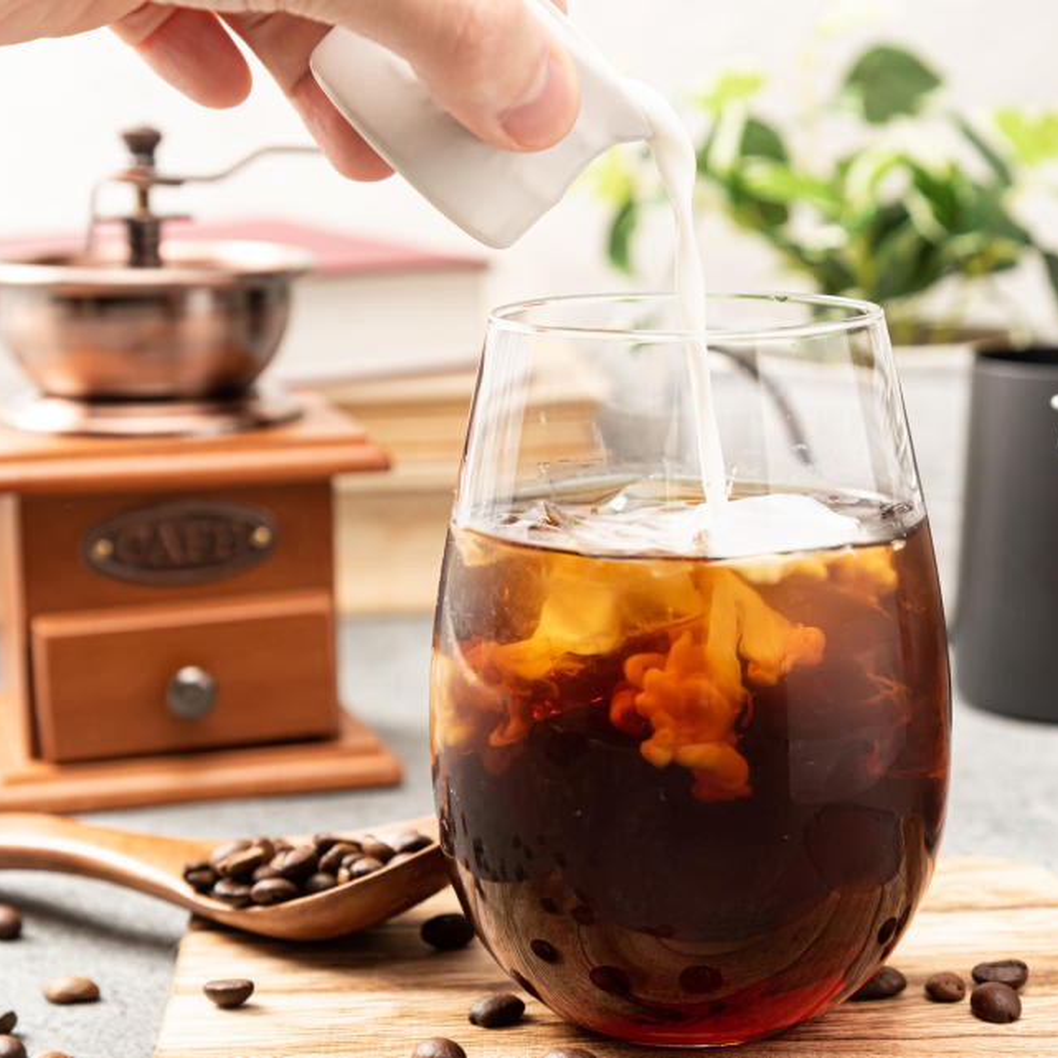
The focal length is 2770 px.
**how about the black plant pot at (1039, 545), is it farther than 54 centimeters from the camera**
yes

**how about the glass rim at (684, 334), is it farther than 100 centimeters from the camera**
no

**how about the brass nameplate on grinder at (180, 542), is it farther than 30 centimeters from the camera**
yes

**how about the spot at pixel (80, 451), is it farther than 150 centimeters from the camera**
no

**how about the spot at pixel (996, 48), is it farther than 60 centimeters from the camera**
yes

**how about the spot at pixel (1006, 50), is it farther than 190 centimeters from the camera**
no

